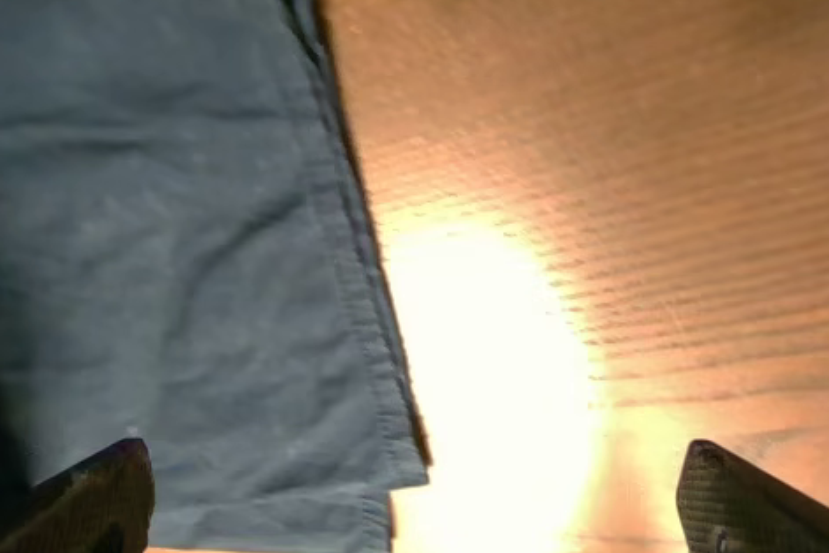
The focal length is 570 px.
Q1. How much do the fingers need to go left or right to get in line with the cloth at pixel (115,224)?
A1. Left by 121mm.

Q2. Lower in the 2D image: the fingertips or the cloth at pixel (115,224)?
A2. The fingertips.

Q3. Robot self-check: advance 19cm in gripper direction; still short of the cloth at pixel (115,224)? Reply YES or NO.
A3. NO.

